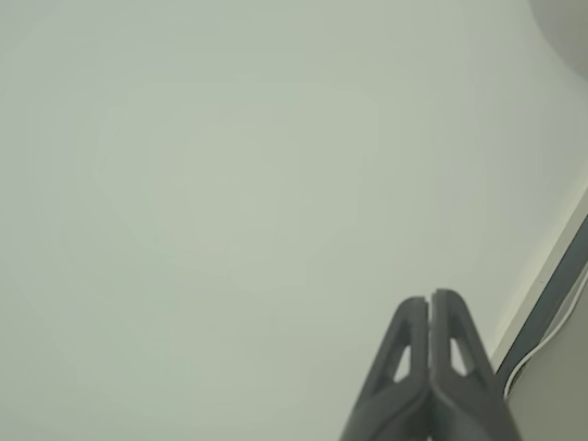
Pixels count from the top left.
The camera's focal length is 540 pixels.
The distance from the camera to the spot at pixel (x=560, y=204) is 0.724 m.
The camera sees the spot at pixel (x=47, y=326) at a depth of 0.804 m.
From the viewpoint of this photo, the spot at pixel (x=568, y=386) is 0.721 m away.
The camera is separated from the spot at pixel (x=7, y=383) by 0.847 m.
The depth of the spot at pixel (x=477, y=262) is 0.767 m.
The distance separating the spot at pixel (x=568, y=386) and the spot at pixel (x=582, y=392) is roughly 0.034 m.
